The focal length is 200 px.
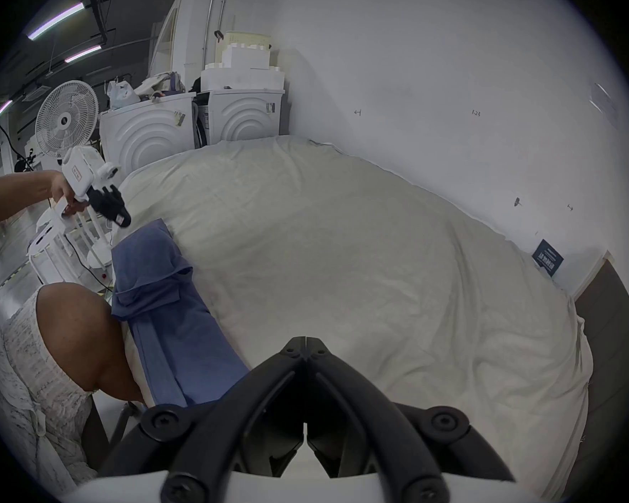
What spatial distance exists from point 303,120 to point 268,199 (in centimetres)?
113.5

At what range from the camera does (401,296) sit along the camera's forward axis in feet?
1.14

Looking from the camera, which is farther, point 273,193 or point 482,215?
point 482,215

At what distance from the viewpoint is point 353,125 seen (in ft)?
3.50

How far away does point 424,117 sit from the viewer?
0.77 meters

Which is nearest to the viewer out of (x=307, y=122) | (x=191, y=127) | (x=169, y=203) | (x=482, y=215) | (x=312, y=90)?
(x=169, y=203)

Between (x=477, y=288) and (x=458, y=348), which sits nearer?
(x=458, y=348)

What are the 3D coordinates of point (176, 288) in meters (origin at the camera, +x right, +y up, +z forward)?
(-0.217, -0.059, 0.267)

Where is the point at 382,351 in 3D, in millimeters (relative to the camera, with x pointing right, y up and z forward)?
(102, -150, 269)

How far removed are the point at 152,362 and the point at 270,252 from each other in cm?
28.4

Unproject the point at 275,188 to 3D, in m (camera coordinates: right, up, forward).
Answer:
(-0.118, 0.192, 0.595)

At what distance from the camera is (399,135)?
0.90 m

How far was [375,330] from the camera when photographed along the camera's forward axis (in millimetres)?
296

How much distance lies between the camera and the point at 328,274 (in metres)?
0.37

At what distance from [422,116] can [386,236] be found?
2.563 ft

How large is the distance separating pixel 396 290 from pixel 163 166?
1.03 meters

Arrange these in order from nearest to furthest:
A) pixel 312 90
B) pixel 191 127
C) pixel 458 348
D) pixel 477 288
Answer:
1. pixel 458 348
2. pixel 477 288
3. pixel 191 127
4. pixel 312 90

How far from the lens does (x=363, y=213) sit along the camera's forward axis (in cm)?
54.9

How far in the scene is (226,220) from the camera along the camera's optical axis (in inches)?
17.89

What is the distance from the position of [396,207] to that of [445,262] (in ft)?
0.82

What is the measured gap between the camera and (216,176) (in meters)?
0.63

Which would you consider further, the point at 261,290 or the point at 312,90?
the point at 312,90

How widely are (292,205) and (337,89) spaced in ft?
3.42
